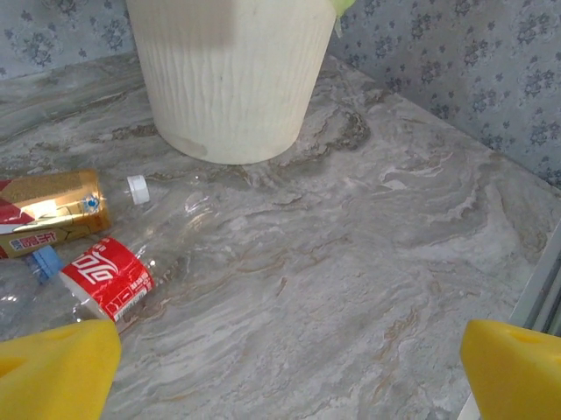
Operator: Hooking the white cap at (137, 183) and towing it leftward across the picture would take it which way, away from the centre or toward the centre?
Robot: away from the centre
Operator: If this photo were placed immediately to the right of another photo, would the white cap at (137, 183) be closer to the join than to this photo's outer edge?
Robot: yes
